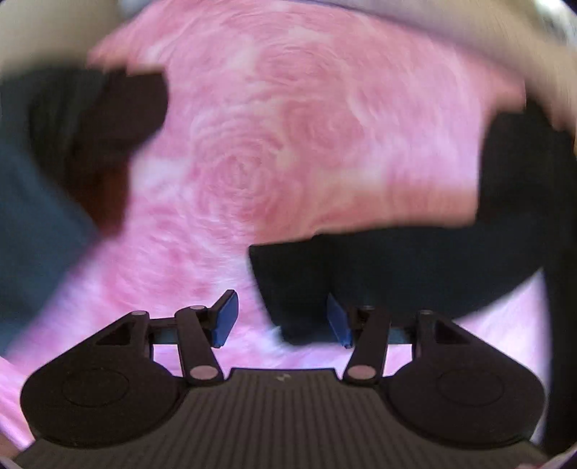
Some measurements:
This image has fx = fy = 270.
distance camera to the point at (239,95) = 264 millimeters
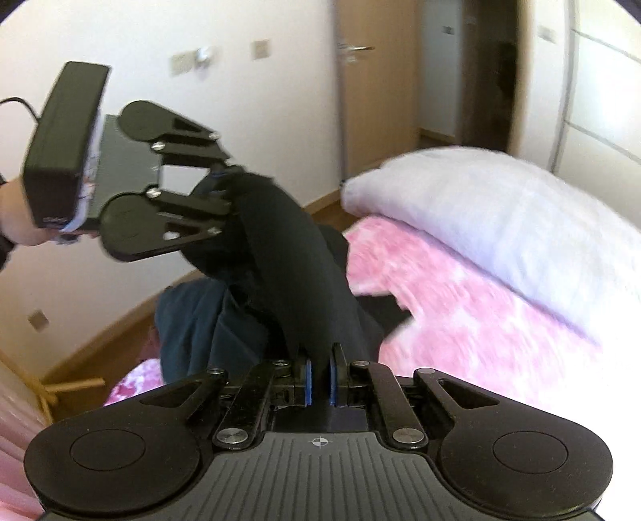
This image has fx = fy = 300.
distance camera to the point at (373,29) = 1176 millimeters
